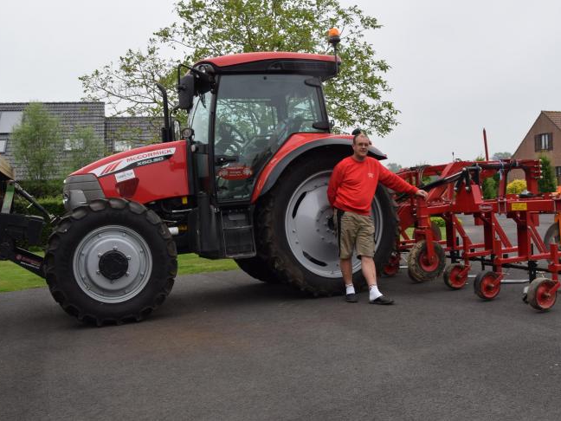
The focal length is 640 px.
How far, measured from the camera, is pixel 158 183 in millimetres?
6644

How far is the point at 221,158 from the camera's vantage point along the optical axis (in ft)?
21.8

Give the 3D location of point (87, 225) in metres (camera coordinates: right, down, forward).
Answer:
(-1.75, 0.14, 5.92)

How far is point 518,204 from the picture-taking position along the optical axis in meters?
6.84

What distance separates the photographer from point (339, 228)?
22.0 ft

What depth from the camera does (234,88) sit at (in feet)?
22.1

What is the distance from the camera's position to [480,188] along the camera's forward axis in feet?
23.5

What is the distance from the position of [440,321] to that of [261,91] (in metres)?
3.04

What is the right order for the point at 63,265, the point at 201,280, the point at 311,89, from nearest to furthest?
the point at 63,265 < the point at 311,89 < the point at 201,280

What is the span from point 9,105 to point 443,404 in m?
33.9

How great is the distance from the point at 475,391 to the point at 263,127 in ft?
12.9

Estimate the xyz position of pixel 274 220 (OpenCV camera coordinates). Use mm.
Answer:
(-66, 103, 6629)

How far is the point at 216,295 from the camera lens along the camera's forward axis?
7.76m

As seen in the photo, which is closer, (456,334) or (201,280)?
(456,334)

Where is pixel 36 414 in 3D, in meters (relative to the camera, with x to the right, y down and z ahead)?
(-1.37, 1.15, 3.66)

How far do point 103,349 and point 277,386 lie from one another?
1.80 m

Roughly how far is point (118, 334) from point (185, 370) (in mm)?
1429

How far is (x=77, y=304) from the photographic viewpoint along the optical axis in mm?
5862

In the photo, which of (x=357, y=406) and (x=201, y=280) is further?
(x=201, y=280)

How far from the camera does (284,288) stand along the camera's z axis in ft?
26.1

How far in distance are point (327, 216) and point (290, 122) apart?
1.11 m

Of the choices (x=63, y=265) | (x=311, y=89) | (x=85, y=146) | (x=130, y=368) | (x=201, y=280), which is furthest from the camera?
(x=85, y=146)
